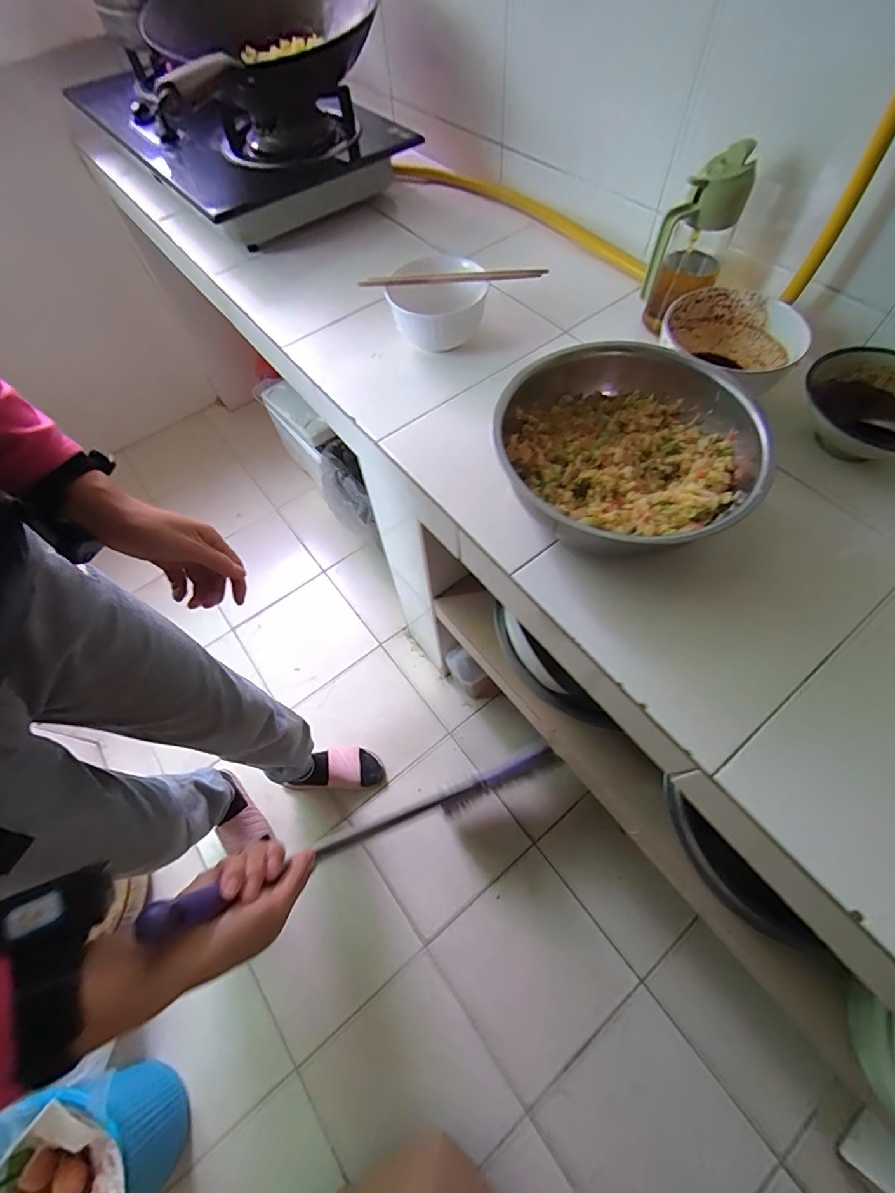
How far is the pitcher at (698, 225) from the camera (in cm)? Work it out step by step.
Edge pixels: (733, 142), (655, 335)
Real size ~ 26.1 cm
Apparent size = sqrt((733 - 655)**2 + (335 - 142)**2) = 208 px
Focal length ~ 460 px
Depth = focal length * real size / apparent size = 460 * 26.1 / 208 = 57.7 cm
